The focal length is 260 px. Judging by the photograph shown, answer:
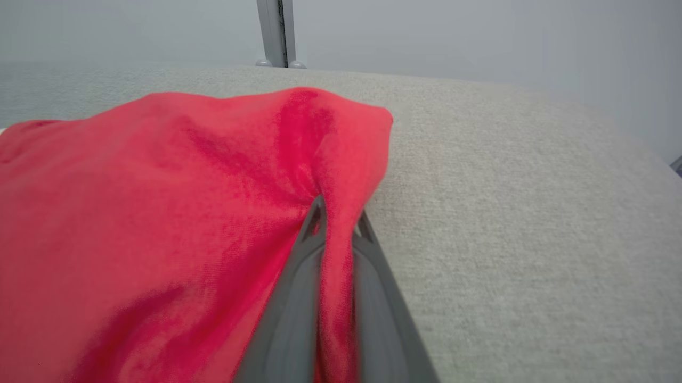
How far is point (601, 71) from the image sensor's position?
0.495 metres

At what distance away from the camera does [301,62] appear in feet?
1.770

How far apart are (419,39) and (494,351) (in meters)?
0.530

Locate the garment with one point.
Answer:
(160,202)

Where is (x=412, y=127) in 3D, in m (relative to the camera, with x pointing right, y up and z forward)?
(0.055, 0.046, 0.199)

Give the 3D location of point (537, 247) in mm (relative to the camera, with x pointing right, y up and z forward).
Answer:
(105, -32, 136)

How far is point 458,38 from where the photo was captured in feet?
1.583

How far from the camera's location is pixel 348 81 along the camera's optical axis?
10.07 inches

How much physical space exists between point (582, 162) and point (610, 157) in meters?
0.037

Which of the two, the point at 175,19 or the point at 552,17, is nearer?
the point at 552,17

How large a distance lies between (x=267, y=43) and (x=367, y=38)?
0.199m

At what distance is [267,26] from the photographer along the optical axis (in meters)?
0.493

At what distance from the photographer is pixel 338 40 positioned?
503 millimetres

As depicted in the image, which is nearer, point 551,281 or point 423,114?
point 551,281

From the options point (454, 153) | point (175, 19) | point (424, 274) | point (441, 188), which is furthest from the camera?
point (175, 19)

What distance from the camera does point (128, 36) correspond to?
51.2 centimetres

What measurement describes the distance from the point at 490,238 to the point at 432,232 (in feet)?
0.102

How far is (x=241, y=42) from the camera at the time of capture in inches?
20.16
